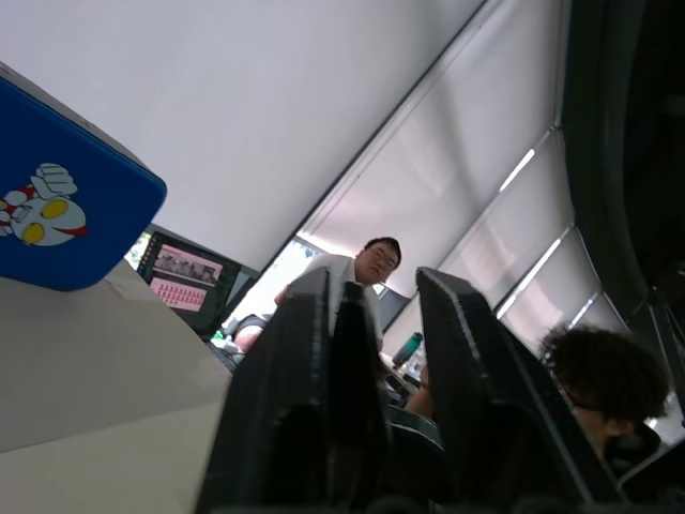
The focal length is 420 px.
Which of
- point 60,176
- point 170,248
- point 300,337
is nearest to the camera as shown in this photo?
point 300,337

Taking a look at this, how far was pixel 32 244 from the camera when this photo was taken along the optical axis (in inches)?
17.81

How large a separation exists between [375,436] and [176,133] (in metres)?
0.982

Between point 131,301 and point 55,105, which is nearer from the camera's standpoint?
point 55,105

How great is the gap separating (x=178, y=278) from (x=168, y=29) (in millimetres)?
520

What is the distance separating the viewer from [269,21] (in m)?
0.963

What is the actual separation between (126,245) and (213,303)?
59.6cm

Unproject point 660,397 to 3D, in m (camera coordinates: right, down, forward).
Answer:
(0.636, 0.282, 0.830)

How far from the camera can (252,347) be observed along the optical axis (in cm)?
6.9

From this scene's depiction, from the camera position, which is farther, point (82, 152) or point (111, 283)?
point (111, 283)

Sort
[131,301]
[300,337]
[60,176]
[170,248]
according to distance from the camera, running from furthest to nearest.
[170,248] > [131,301] > [60,176] > [300,337]

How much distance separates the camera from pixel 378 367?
0.272ft

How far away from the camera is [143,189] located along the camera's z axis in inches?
20.83

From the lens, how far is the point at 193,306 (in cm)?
105.6

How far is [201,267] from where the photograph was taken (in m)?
1.024

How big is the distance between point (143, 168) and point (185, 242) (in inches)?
17.36

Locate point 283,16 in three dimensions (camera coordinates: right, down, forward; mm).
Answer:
(-134, -556, 980)

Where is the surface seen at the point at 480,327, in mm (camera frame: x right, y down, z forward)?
(23, 12, 70)

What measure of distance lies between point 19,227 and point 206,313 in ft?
2.294

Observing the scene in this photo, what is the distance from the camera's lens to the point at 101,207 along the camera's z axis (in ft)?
1.622

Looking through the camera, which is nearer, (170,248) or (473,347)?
(473,347)

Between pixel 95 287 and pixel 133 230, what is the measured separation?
0.123 m

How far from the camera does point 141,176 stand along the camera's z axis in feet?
1.708
